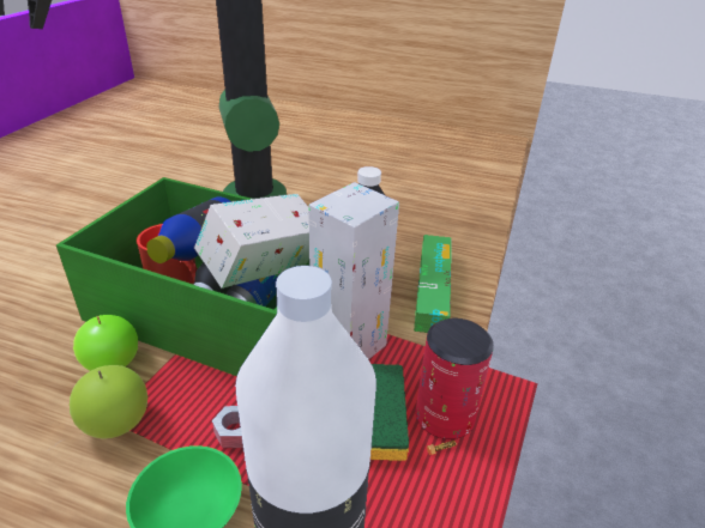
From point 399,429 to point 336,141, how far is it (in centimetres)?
80.4

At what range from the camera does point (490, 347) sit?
537mm

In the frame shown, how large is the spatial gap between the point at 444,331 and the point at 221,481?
0.264 metres

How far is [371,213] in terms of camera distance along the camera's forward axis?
562 mm

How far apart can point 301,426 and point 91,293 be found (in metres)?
0.479

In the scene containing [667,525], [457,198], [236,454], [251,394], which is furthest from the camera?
[667,525]

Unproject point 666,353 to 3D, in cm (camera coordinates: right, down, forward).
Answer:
(113.5, 32.5, 199.2)

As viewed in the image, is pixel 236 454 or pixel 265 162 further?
pixel 265 162

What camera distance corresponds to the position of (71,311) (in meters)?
0.743

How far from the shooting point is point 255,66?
82.2cm

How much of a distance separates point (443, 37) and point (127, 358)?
0.969 m

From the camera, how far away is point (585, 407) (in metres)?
1.777

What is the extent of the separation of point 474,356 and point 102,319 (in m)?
0.423

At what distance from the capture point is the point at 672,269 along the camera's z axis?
242.4 cm

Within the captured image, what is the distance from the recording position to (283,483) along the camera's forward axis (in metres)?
0.340

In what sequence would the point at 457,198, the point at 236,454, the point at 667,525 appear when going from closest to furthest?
the point at 236,454 < the point at 457,198 < the point at 667,525

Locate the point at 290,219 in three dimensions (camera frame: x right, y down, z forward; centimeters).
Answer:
(-7.3, -5.3, 65.4)

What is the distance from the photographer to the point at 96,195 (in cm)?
100.3

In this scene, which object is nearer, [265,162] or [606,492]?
[265,162]

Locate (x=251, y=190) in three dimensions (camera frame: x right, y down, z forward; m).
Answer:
(-0.172, -0.124, 0.933)

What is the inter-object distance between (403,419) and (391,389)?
0.139ft

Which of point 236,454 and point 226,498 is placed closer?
point 226,498

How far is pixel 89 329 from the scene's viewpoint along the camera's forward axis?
0.625m
